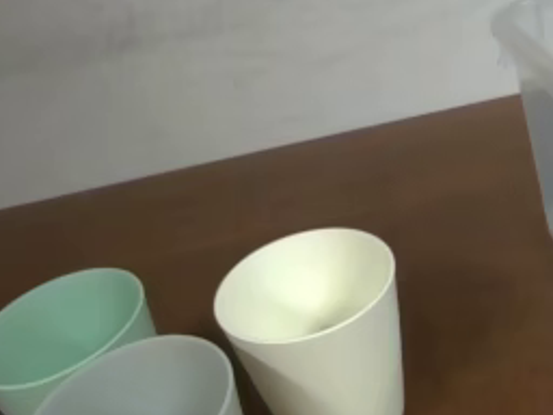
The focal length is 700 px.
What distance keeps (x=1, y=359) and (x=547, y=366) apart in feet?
0.825

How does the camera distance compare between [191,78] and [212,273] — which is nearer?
[212,273]

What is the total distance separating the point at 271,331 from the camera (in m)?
0.317

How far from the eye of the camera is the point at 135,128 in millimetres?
636

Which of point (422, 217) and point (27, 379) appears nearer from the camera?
point (27, 379)

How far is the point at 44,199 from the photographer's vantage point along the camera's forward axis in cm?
67.0

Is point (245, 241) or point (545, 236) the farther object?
point (245, 241)

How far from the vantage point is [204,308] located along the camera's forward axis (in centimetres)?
45.0

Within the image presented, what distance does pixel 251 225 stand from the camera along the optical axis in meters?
0.526

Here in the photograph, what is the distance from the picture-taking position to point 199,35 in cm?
59.6

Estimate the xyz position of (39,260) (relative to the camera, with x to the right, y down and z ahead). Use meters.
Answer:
(-0.179, 0.041, 0.568)

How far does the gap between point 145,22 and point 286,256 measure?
0.339 metres

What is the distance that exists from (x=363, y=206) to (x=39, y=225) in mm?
287

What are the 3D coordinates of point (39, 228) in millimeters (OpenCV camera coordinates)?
(-195, 17, 620)

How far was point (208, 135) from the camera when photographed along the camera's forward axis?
0.637m

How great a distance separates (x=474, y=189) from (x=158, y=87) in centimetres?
28.7

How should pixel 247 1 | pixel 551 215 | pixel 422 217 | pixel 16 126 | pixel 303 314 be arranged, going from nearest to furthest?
pixel 303 314, pixel 551 215, pixel 422 217, pixel 247 1, pixel 16 126

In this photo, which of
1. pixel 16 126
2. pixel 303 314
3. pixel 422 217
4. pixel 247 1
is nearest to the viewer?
pixel 303 314

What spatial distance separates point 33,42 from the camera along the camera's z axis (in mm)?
604

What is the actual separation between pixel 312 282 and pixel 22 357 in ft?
0.448

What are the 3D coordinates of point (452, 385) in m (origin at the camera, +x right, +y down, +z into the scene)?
(0.086, 0.087, 0.333)

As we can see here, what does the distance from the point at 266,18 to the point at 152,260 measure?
22.1cm

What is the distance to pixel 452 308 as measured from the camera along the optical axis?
38.2cm
